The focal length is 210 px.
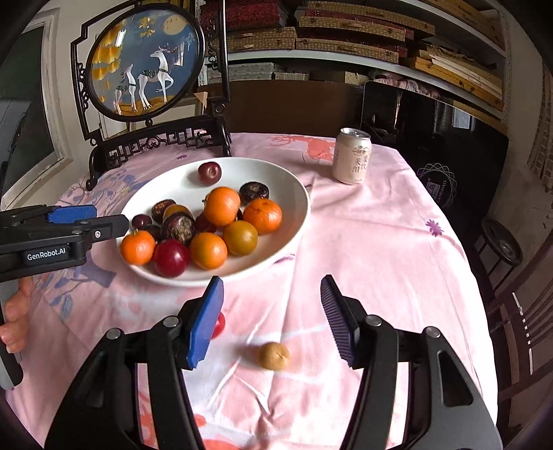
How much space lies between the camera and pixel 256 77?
95.9 centimetres

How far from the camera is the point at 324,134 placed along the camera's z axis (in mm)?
1005

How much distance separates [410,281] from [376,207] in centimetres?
13.1

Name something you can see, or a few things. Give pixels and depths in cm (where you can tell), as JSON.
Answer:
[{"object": "dark red plum", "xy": [209, 172], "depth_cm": 32.0}, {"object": "orange", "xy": [221, 206], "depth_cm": 20.6}, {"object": "small brown fruit", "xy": [274, 356], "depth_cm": 13.5}, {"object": "chair", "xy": [518, 312]}, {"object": "red fruit", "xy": [218, 325]}, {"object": "pale drink can", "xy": [352, 155], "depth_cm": 32.0}]

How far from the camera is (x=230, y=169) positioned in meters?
0.348

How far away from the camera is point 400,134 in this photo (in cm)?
83.6

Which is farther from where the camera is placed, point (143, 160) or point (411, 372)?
point (143, 160)

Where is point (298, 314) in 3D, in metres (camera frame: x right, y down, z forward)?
(0.022, 0.080, 0.181)

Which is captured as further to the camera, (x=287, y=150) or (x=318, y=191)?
(x=287, y=150)

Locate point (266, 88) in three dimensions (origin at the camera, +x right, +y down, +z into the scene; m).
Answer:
(-0.040, -0.722, 0.946)

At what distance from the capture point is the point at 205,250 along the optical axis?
0.194 metres

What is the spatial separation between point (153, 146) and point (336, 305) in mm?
535

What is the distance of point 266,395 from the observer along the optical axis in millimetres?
126

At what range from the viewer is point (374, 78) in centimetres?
85.8

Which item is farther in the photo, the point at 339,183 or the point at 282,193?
the point at 339,183

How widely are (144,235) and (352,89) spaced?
1068mm

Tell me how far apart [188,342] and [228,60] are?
1294 millimetres

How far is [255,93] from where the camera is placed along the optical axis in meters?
0.978
